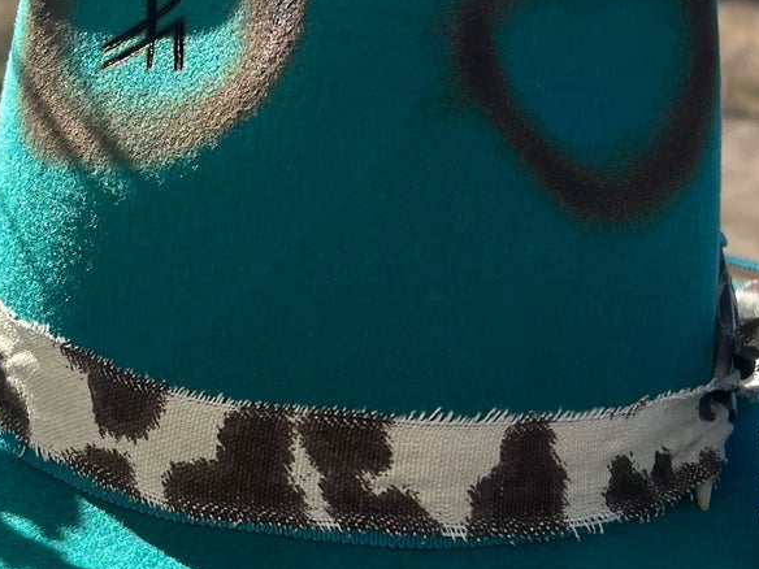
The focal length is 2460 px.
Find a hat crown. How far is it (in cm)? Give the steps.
Pixel: (363, 140)
Edge pixels: (1, 100), (718, 181)
Size in pixels = √((718 − 1)² + (181 − 100)²) = 722 px
Physical size ≈ 16.4 cm
Depth = focal length × physical size / size in pixels = 2460 × 16.4 / 722 = 55.9 cm
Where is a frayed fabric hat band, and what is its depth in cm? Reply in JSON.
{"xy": [460, 448], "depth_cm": 55.7}
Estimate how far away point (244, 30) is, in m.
0.565
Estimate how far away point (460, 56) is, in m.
0.549
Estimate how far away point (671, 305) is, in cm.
57.7
